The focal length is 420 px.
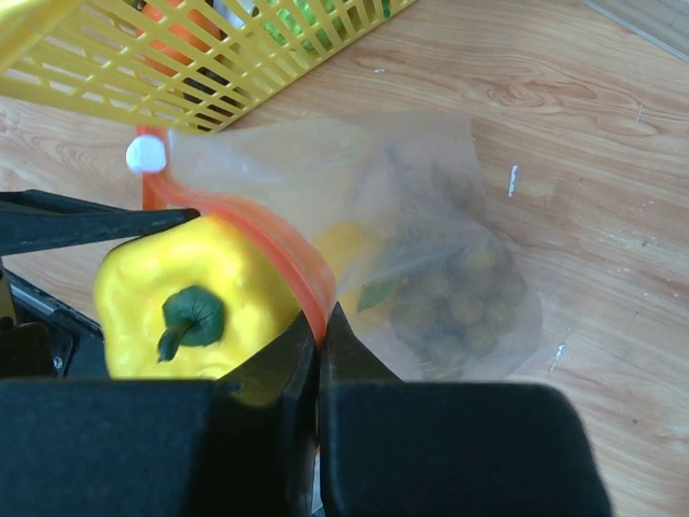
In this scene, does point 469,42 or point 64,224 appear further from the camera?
point 469,42

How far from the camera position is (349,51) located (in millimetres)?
393

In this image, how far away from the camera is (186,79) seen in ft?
1.105

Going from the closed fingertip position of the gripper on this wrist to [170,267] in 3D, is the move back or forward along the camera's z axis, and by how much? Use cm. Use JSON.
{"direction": "back", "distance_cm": 1.9}

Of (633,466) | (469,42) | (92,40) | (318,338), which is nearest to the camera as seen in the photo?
(318,338)

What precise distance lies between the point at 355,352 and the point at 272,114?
1.201ft

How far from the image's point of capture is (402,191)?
14.68 inches

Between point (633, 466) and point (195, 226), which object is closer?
point (195, 226)

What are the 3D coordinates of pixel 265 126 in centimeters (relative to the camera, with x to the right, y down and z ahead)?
(-7.5, -12.7, 41.2)

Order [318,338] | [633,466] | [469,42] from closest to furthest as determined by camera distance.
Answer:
[318,338]
[633,466]
[469,42]

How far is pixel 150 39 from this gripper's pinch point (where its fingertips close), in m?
0.220

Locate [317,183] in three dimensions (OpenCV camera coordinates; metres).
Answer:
(-0.023, -0.068, 0.395)

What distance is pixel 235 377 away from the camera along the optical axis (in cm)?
8.0

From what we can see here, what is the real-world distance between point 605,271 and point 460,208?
0.402 feet

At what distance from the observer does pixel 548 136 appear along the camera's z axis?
0.340m

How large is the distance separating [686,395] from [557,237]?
0.481 ft

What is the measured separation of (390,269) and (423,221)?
52mm

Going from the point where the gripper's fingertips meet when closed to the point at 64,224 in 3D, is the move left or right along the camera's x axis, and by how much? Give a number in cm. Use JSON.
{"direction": "left", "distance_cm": 7.8}

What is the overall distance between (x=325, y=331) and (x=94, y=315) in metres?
0.465

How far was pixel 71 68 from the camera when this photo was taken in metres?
0.245

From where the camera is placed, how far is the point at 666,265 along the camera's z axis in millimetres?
313

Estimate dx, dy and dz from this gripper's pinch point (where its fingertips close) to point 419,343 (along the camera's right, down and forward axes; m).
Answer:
(0.075, 0.057, 0.219)

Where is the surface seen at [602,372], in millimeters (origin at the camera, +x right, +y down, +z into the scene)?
(204, 91, 324)

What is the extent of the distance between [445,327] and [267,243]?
264mm

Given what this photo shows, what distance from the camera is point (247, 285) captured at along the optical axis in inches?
4.98

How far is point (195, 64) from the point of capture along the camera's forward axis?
0.303 meters
